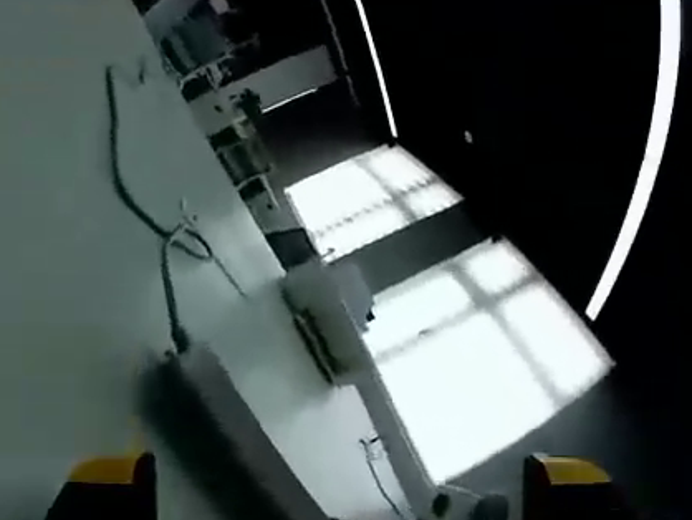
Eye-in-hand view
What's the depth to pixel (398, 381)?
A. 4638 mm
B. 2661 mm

B

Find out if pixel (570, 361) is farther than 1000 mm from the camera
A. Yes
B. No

A

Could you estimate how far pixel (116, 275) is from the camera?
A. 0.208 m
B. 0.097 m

A

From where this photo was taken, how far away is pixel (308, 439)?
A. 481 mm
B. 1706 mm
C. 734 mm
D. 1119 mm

A

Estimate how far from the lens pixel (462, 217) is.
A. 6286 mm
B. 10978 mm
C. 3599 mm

C

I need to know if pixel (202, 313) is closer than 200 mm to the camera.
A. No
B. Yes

A

